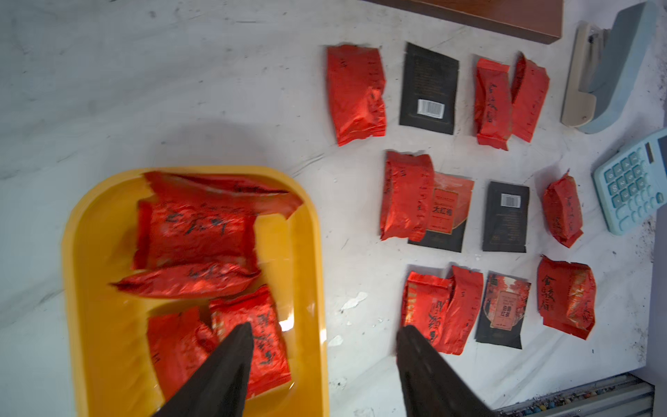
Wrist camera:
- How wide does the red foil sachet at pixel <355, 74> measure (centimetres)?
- 5 centimetres.
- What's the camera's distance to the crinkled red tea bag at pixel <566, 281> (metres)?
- 0.32 metres.
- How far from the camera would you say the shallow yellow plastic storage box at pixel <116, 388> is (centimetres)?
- 18 centimetres.
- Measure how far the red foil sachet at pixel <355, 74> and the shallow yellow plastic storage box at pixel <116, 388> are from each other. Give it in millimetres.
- 320 millimetres.
